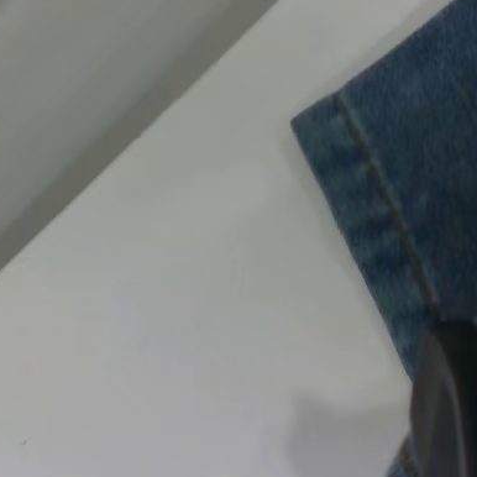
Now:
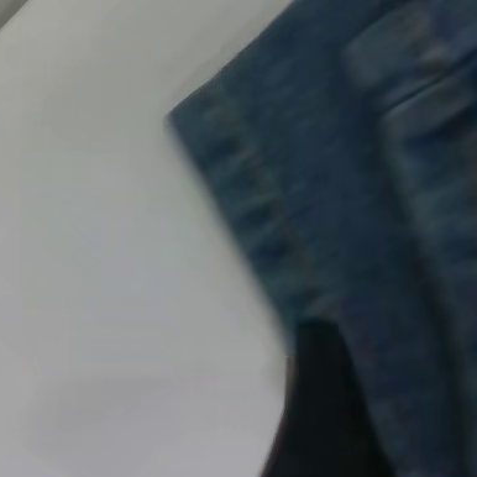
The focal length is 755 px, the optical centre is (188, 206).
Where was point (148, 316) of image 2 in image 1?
[363, 383]
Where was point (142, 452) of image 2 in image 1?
out of view
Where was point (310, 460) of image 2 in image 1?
on the gripper
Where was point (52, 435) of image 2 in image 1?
out of view
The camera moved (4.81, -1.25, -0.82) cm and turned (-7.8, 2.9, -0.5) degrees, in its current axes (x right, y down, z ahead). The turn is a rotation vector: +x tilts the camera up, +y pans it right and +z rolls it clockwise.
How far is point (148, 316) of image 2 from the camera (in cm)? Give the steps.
Same point in image 1: (363, 383)
Lens distortion: small
Corrected for the turn = (363, 383) rotated by (7.8, -2.9, 0.5) degrees = (319, 277)
Shift in x = 319 − 148 = 171 px
Pixels from centre = 319 − 188 = 131 px
Depth = (focal length × move right − pixels from centre × move ahead) / shift = (755 × 4.81 − 131 × (-0.82)) / 171 = (3631.55 − (-107.42)) / 171 = 3738.97 / 171 = 21.9 cm
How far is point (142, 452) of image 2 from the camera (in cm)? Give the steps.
Same point in image 1: out of view, so can't triangulate
Depth by eye ≈ 22.4 cm
